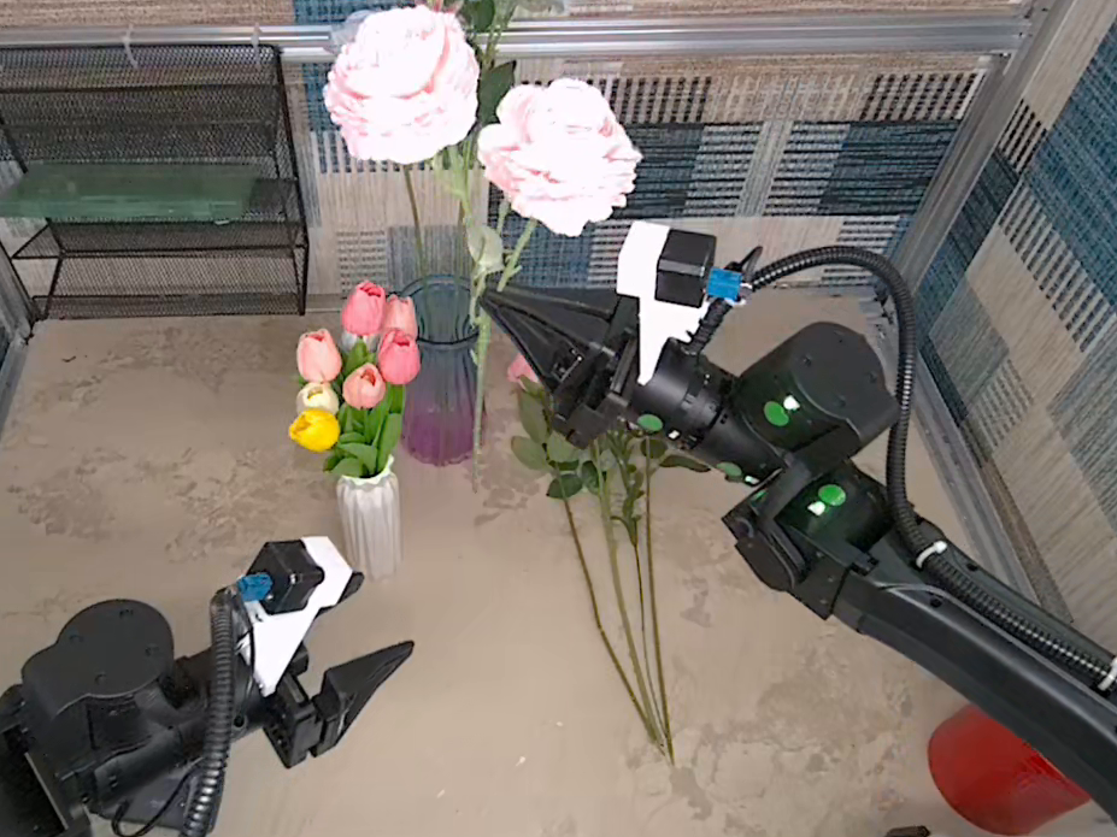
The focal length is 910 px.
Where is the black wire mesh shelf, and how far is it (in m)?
(122, 180), 1.103 m
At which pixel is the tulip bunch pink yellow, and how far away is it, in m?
(352, 387), 0.733 m
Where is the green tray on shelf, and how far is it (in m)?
(82, 190), 0.994 m
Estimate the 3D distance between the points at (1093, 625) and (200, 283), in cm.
110.2
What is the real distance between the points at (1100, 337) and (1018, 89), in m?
0.289
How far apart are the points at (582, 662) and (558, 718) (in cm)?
6.3
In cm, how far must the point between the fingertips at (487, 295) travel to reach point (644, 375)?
10.9
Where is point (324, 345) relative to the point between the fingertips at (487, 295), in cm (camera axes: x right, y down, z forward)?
-12.0, 2.3, 16.6
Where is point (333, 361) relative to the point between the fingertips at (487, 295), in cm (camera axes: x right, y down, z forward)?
-11.4, 3.6, 17.4
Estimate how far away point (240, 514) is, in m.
1.027
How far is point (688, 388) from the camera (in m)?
0.546
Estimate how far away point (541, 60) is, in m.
1.007
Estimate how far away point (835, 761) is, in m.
0.855
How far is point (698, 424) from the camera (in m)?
0.558
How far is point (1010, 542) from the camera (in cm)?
104.7
